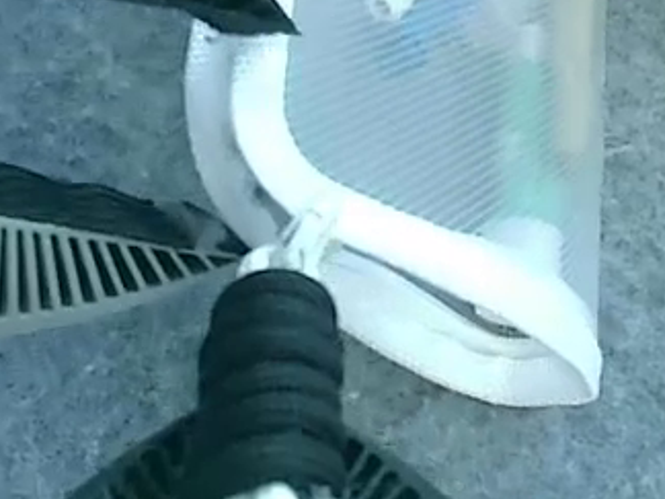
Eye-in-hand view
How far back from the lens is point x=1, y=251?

0.141 meters.

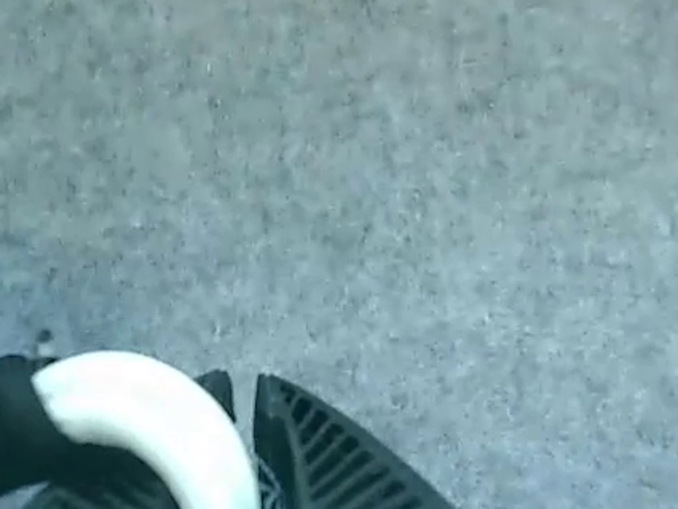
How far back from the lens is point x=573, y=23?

0.238 meters.

